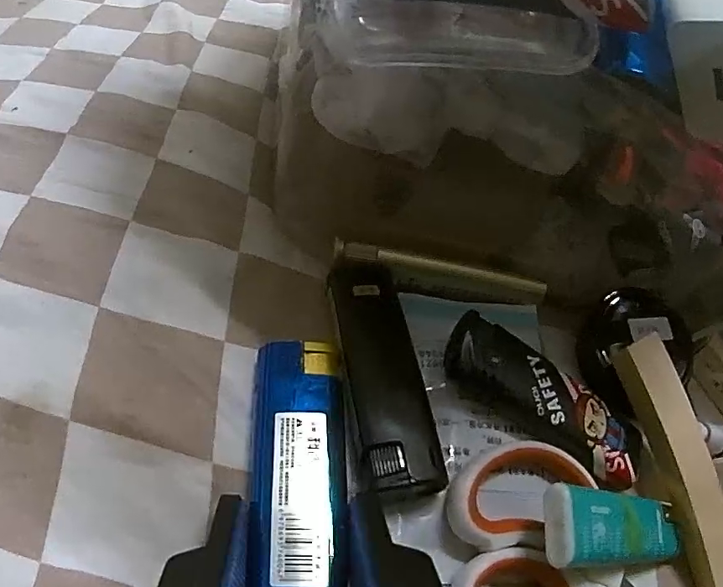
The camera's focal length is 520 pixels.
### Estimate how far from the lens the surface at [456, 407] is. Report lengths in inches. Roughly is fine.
6

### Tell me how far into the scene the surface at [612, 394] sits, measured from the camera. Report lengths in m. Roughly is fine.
0.18

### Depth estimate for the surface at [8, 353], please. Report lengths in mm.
132

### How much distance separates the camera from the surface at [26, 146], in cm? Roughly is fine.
19

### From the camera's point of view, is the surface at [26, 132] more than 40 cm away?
No

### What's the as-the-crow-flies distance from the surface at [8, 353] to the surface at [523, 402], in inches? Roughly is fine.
7

